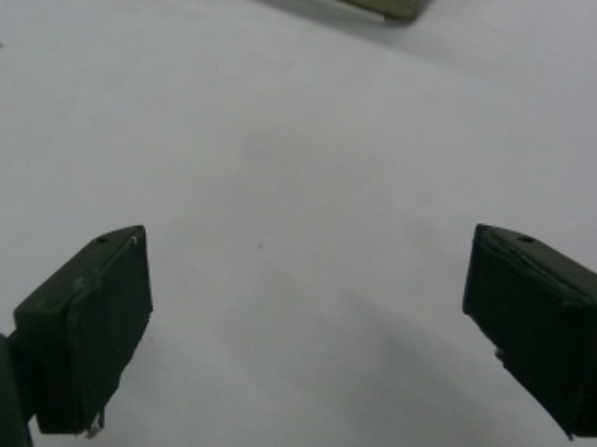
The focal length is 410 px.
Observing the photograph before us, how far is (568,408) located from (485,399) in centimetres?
5.1

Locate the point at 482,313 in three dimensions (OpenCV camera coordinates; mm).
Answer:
(39, 19, 89)

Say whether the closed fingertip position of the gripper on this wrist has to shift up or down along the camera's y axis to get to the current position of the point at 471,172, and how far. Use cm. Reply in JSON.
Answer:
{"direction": "up", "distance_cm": 2.6}

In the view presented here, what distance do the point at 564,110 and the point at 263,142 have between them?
0.424ft

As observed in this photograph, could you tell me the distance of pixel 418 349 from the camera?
124 mm

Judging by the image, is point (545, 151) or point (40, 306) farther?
point (545, 151)

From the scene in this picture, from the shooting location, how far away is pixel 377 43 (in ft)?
0.659

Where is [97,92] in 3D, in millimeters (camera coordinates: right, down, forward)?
(-91, -60, 177)

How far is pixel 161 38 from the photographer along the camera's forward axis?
0.199m

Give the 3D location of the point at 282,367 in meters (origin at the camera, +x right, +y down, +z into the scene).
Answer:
(-0.005, 0.042, 0.119)

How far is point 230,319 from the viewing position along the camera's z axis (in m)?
0.126

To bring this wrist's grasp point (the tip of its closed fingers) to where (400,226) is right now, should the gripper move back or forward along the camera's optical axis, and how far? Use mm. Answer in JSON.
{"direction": "forward", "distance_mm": 33}

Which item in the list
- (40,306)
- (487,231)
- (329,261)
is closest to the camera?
(40,306)

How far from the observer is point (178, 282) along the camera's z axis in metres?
0.131

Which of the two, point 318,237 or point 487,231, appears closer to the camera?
point 487,231

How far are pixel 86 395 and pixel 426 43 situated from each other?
0.672 feet

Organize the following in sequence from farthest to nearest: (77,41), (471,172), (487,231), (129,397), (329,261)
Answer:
(77,41), (471,172), (329,261), (129,397), (487,231)

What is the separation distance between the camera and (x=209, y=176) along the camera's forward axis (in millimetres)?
155

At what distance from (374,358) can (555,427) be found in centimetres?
5.0

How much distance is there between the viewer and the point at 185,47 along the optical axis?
0.641 feet

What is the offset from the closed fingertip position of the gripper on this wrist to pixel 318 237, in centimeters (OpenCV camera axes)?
(0.5, -0.2, 3.0)

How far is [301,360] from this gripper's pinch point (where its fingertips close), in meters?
0.035

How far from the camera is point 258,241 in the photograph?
14.1 cm

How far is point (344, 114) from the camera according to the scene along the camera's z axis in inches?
6.86

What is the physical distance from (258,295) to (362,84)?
110mm

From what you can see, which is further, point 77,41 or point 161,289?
point 77,41

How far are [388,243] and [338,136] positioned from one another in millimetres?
51
